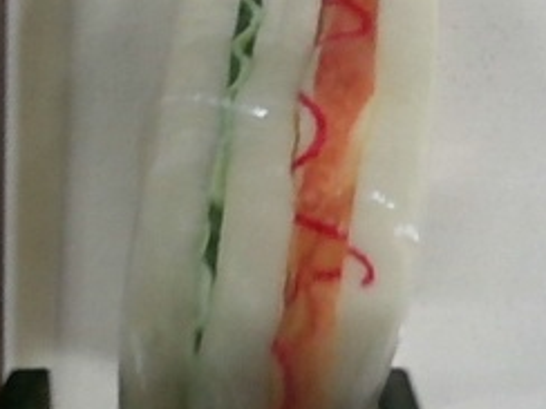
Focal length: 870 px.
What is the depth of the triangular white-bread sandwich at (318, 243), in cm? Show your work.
Real span ≈ 4.6 cm
Opposite edges: (138, 223), (416, 254)
Apparent span = √((416 - 138)² + (254 - 223)²) = 280 px
Distance from the camera = focal length · real span / apparent span = 870 · 4.6 / 280 = 14.3 cm
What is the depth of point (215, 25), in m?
0.158
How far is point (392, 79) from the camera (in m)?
0.150
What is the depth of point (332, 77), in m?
0.149
